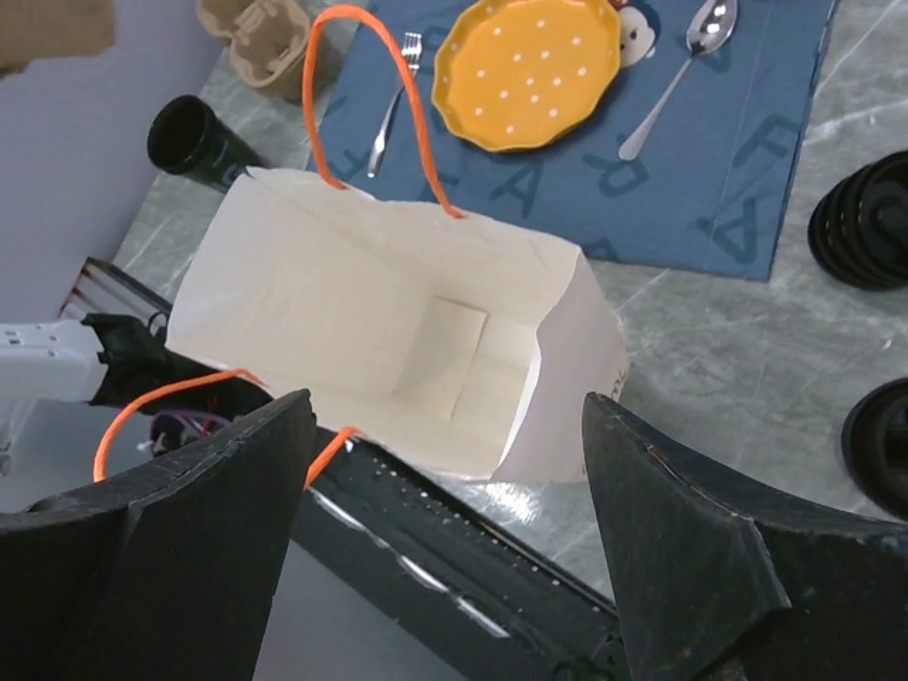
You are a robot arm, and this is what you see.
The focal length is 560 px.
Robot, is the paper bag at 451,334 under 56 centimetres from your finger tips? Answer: yes
